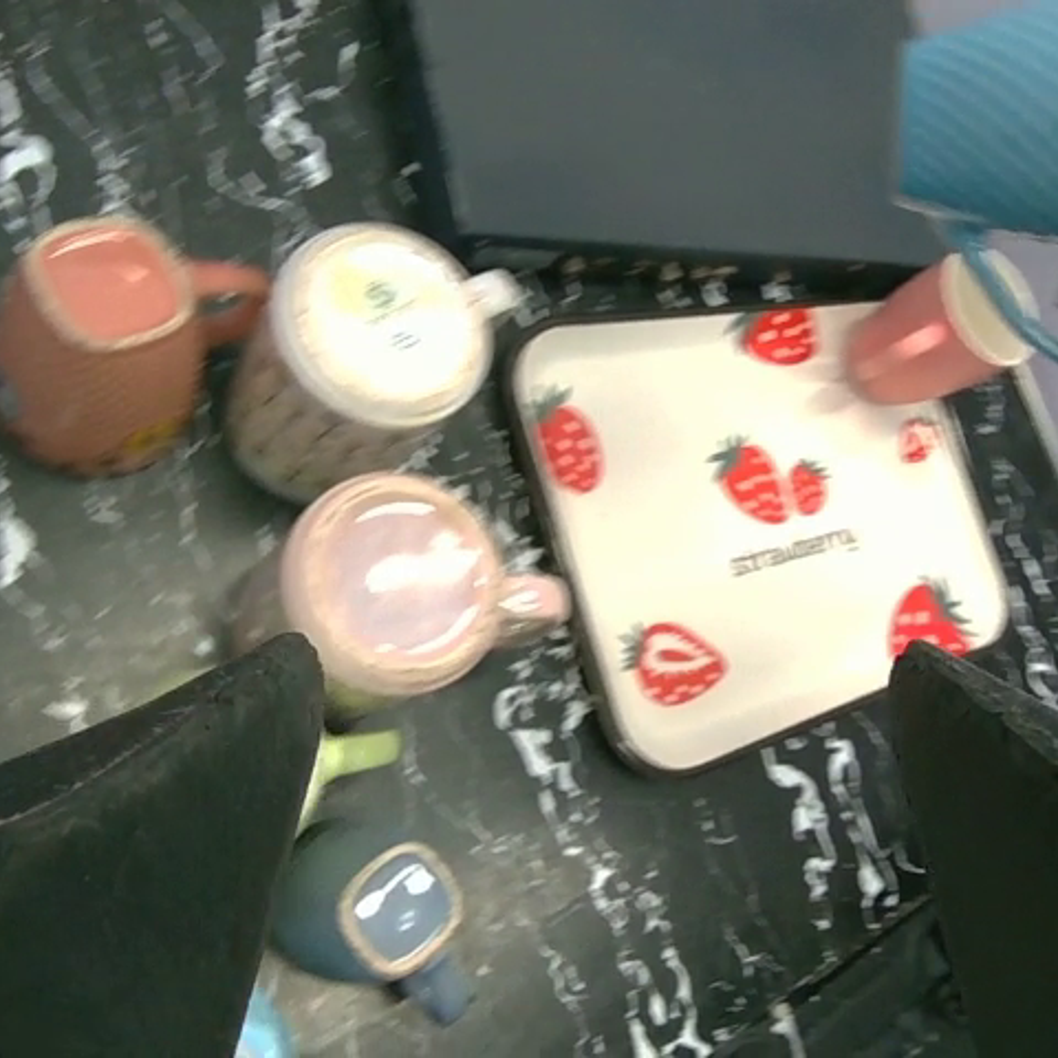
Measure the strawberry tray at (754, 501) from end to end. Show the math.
Physical size ≈ 26.4 cm
Endpoints: (701, 314), (823, 717)
Size in pixels = √((823 - 701)² + (717 - 314)²) = 421 px
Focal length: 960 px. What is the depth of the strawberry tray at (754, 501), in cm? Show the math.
Depth = focal length × physical size / size in pixels = 960 × 26.4 / 421 = 60.2 cm
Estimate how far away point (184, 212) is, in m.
0.46
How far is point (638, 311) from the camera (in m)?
0.59
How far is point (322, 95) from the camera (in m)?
0.52
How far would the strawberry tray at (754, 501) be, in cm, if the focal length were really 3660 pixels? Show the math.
Depth = focal length × physical size / size in pixels = 3660 × 26.4 / 421 = 229.5 cm
